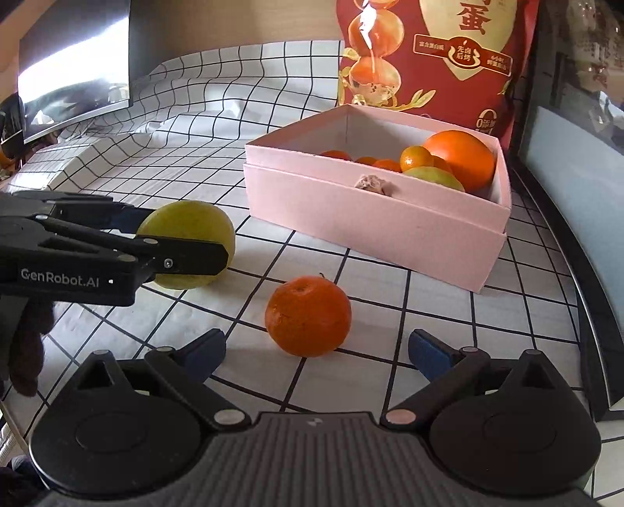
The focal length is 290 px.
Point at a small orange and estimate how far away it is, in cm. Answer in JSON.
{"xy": [308, 310], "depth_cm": 13.1}
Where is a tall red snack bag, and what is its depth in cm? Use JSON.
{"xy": [447, 60], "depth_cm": 24.2}
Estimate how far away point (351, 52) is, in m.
0.318
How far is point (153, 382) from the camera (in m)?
0.072
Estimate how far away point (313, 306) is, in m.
0.132
